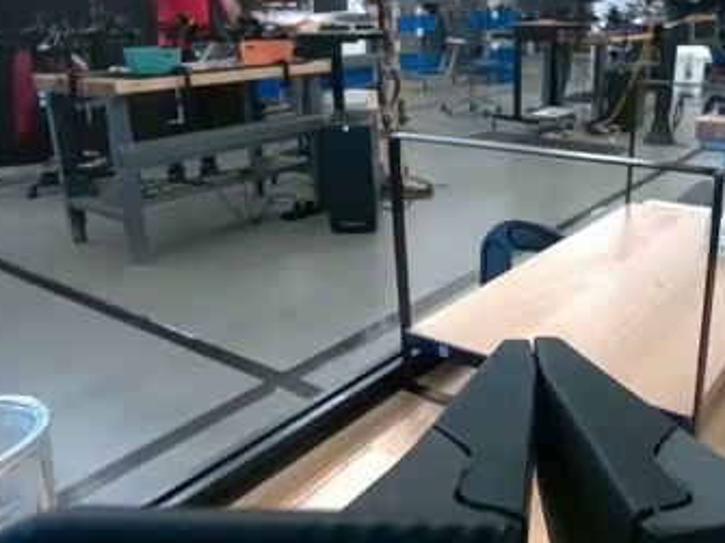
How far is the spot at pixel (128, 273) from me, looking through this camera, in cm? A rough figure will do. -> 335cm
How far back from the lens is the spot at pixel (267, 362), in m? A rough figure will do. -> 2.45m
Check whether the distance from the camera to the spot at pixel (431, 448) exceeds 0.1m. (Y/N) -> N
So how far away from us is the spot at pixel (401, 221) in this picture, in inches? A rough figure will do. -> 18in
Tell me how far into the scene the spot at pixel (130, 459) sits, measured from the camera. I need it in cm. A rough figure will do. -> 198cm
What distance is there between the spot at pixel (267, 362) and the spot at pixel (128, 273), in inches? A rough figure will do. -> 47in
